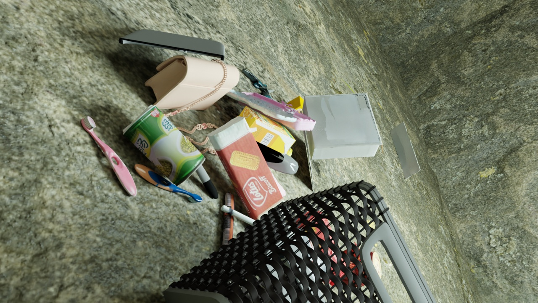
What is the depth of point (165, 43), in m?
0.71
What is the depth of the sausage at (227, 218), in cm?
70.5
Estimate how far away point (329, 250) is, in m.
0.85
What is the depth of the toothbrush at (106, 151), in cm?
56.5
